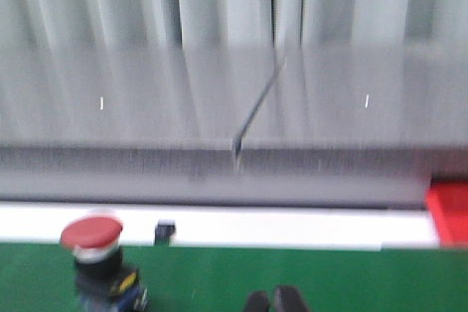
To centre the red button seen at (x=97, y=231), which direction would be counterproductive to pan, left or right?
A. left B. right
B. right
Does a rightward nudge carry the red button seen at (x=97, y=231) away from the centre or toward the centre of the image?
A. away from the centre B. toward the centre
B. toward the centre
